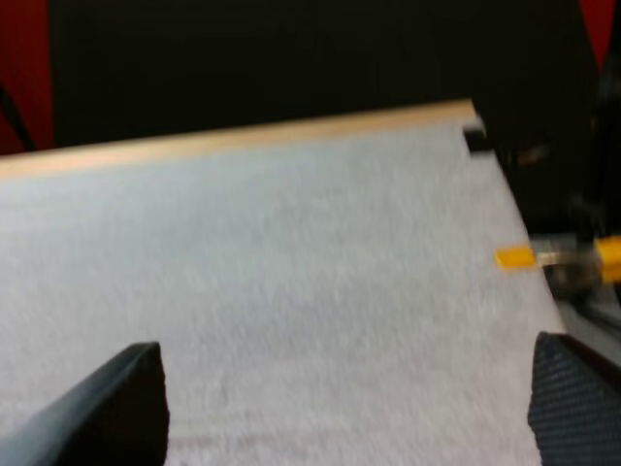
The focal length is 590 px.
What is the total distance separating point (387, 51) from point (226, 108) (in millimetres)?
338

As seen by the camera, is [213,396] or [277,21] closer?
[213,396]

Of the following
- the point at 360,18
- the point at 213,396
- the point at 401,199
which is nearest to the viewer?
the point at 213,396

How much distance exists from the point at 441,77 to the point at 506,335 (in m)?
0.798

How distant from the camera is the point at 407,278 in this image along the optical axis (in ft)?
1.885

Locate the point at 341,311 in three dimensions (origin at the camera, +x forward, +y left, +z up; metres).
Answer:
(0.554, -0.022, -0.065)

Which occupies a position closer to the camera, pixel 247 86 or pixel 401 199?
pixel 401 199

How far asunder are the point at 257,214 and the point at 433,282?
0.243 meters

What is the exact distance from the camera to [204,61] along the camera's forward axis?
1164 mm

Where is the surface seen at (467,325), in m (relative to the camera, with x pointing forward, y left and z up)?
(0.515, -0.130, -0.073)

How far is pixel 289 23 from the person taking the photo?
3.683ft

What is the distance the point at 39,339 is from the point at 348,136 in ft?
1.495

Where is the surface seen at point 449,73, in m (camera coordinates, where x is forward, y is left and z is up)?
(1.179, -0.262, 0.335)

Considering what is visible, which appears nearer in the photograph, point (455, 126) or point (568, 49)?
point (455, 126)

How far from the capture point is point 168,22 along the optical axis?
44.77 inches

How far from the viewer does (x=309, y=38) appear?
1.135 meters

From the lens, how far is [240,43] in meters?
1.144

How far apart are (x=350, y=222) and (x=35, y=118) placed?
3.321 feet

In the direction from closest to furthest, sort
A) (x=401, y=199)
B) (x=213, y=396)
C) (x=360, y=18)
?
(x=213, y=396) < (x=401, y=199) < (x=360, y=18)

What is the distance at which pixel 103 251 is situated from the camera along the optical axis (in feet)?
2.300

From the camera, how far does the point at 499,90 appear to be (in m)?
1.204

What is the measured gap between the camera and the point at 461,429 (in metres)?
0.437

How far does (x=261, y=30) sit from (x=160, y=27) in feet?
0.640
